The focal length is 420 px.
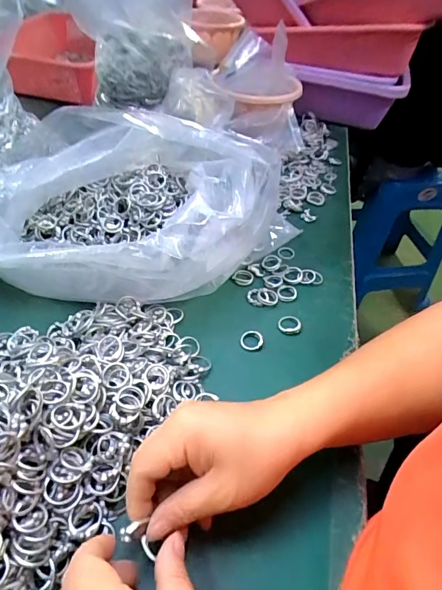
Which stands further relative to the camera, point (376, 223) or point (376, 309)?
point (376, 309)

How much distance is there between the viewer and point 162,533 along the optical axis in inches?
10.02

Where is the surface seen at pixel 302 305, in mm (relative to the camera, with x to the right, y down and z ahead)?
(85, 11, 444)

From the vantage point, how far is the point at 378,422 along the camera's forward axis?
0.964 ft

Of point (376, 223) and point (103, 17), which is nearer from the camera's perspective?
point (103, 17)

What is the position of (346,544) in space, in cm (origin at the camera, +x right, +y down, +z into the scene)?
(8.6, 17.0, 28.9)

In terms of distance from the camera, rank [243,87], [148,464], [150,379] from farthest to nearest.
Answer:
[243,87]
[150,379]
[148,464]

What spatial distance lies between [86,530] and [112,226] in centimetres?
27.6

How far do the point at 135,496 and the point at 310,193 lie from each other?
447 millimetres

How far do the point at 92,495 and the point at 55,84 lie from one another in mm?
762

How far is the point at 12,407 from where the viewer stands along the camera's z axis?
27.6 cm

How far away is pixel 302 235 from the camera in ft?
1.702

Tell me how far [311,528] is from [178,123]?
37.8cm

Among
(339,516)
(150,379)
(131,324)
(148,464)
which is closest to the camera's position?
(148,464)

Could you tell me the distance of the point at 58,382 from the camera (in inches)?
11.75

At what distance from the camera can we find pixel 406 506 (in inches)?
8.85

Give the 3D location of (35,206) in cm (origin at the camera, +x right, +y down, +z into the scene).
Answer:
(-19.6, -9.4, 44.9)

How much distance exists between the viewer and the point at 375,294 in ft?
4.409

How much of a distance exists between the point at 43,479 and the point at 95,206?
28.1 cm

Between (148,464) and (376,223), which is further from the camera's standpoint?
(376,223)

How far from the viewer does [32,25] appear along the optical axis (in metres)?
0.978

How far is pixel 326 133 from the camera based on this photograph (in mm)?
664

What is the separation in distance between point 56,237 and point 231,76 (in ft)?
1.107
